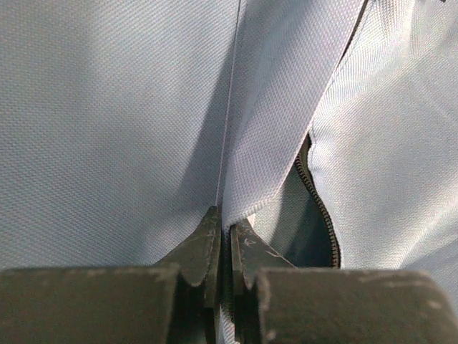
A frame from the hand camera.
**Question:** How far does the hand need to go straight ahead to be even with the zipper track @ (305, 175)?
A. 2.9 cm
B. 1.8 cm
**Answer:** B

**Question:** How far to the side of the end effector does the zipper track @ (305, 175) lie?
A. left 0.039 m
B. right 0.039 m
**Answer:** B

